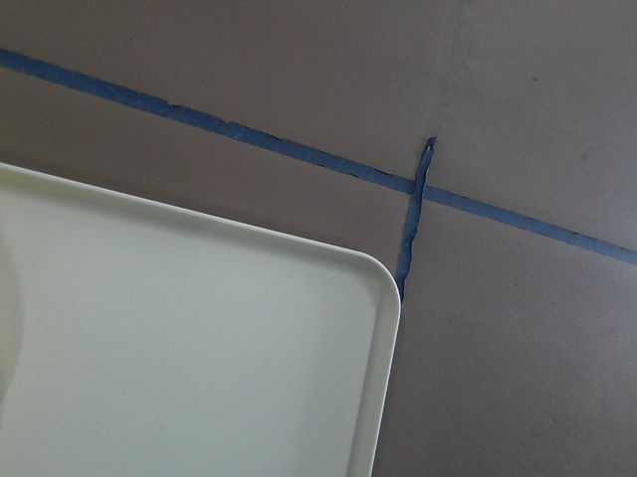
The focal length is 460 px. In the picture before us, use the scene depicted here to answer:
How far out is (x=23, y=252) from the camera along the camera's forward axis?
9.46 inches

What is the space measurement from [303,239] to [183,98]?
108 mm

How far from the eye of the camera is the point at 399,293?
30.5 cm

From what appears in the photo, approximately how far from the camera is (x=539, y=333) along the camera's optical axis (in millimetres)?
338

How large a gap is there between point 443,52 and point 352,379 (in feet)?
0.766

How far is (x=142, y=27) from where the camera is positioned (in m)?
0.267

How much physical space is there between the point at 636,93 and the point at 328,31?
270 millimetres

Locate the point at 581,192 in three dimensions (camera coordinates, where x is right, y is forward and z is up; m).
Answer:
(0.204, 0.358, 0.038)

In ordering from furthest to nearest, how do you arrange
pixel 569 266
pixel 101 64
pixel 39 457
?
pixel 569 266 > pixel 101 64 > pixel 39 457

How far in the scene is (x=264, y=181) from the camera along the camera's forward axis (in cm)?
28.3

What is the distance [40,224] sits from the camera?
0.243 m

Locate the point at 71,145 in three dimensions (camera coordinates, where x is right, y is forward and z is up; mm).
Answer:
(-135, 251, 52)

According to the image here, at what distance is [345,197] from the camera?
29.8cm

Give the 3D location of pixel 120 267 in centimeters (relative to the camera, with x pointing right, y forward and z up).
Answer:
(-10.9, 25.4, -1.5)

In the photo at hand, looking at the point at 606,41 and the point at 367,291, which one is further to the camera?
the point at 606,41

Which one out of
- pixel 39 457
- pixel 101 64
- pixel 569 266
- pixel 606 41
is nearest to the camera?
pixel 39 457

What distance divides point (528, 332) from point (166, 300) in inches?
9.87

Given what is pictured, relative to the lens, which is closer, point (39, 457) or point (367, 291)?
point (39, 457)

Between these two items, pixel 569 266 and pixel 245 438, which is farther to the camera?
pixel 569 266

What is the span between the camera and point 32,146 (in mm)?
246

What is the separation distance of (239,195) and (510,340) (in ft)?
0.706

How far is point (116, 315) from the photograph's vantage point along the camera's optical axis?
9.93 inches

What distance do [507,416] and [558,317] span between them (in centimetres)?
8.4
